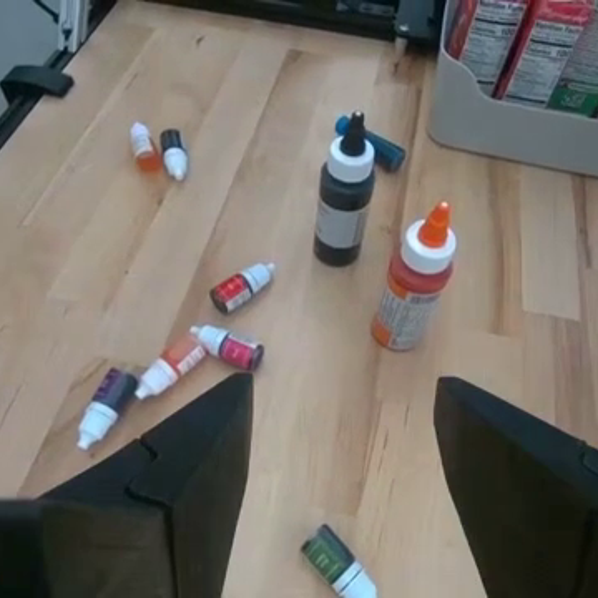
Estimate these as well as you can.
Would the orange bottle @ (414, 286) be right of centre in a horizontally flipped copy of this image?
no

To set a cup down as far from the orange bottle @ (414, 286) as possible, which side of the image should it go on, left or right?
left

